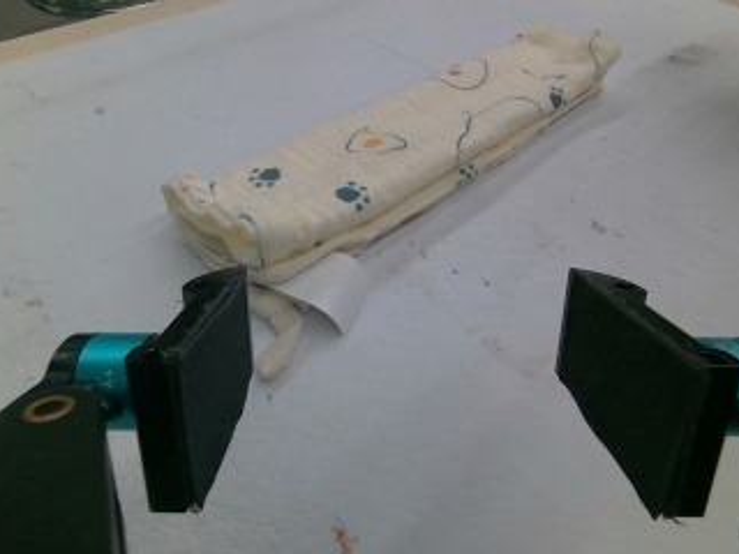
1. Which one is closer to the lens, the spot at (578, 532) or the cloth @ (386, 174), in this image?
spot at (578, 532)
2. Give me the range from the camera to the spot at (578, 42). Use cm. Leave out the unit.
32.8
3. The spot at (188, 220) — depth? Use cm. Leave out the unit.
20.8
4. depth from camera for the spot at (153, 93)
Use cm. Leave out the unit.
30.9
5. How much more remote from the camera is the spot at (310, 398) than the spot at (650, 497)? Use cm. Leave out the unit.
10.3
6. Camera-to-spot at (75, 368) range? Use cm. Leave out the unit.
7.6
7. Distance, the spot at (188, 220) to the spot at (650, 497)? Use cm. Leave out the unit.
18.6
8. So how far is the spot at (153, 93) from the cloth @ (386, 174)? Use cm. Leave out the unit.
17.9
